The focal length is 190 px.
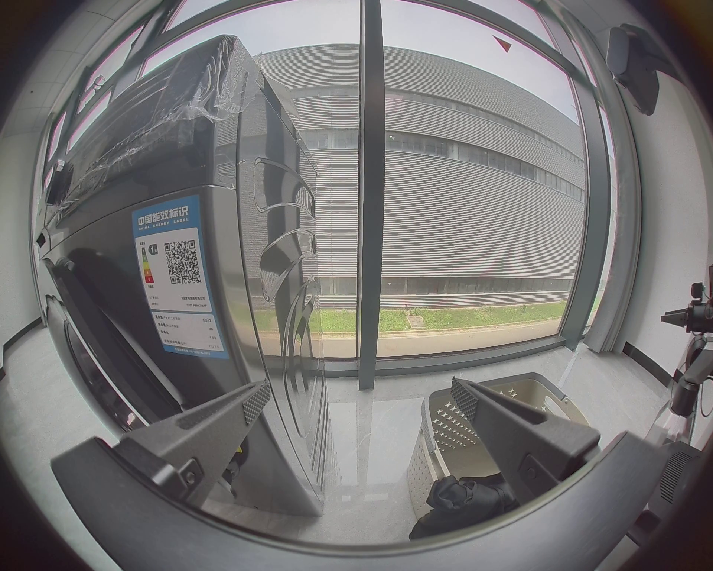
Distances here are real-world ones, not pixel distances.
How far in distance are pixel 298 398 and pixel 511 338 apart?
1278 millimetres

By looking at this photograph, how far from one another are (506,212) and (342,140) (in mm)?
799

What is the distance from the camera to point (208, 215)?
0.094 metres

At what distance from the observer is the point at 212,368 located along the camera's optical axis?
126 mm

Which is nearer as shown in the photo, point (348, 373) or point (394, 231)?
point (394, 231)

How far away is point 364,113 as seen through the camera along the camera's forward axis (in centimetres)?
48.5

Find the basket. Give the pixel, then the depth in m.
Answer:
(427, 452), 0.276 m

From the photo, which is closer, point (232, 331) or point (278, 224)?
point (232, 331)

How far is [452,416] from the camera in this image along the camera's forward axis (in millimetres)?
415

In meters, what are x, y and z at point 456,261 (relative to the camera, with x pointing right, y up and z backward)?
(0.452, 0.109, -0.803)

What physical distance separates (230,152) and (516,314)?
1.338 metres

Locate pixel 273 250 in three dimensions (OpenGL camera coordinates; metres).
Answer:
(-0.086, 0.036, -0.191)

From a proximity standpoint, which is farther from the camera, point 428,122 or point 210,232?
point 428,122

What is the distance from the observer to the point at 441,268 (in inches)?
31.87

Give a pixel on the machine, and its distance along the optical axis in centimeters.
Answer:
[185, 244], 9.6 centimeters

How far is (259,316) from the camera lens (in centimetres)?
15.8

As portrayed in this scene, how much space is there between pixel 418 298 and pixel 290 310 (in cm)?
70.8

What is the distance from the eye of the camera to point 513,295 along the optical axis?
0.881m

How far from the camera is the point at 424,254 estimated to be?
0.787 metres
